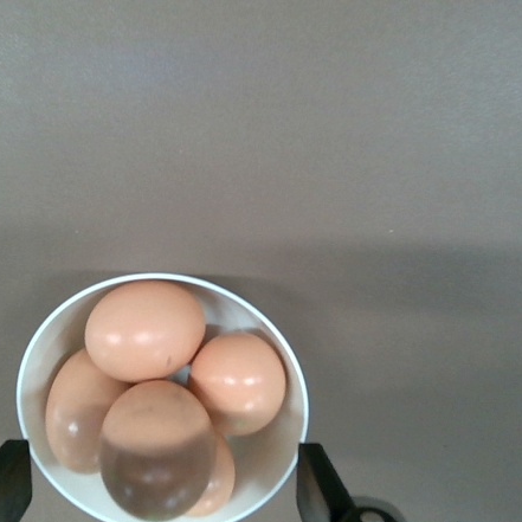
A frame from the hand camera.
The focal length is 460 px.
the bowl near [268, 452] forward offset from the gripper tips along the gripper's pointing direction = 4cm
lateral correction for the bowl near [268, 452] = right
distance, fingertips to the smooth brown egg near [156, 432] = 1cm
